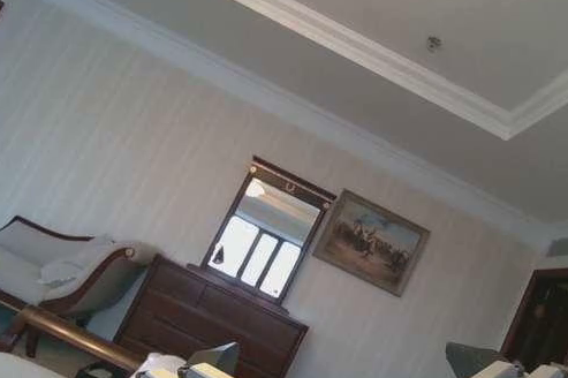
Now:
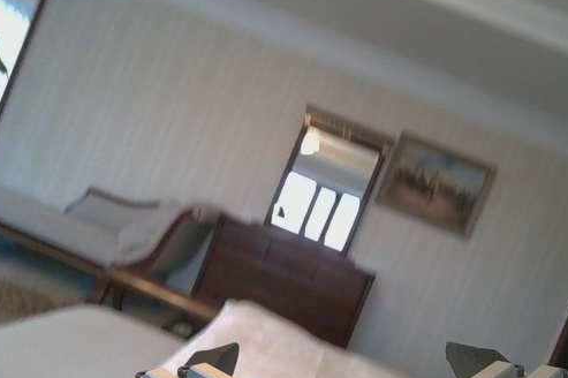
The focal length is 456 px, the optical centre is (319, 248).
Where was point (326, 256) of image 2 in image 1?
[261, 304]
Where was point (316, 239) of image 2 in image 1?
[252, 286]
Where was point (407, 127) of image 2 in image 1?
[348, 185]
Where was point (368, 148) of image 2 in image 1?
[310, 200]
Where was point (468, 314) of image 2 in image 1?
[396, 370]
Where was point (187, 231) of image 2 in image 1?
[118, 268]
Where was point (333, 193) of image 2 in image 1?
[273, 241]
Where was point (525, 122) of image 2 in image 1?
[457, 191]
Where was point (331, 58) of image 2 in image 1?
[281, 113]
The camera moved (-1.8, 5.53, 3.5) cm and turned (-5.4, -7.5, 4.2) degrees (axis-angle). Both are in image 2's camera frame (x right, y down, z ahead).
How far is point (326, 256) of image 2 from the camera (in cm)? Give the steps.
Same point in image 1: (261, 304)
Lens distortion: small
Without the rotation = (261, 304) rotated by (5.4, 7.5, -4.2) degrees = (324, 262)
Parallax in y = 262 - 256 = 6 px, too small to triangulate
Estimated depth ~ 313.6 cm
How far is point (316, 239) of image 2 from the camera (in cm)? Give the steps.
Same point in image 1: (252, 286)
Lens distortion: small
Without the rotation = (252, 286) rotated by (5.4, 7.5, -4.2) degrees = (314, 245)
Parallax in y = 245 - 239 = 6 px, too small to triangulate
Estimated depth ~ 358.0 cm
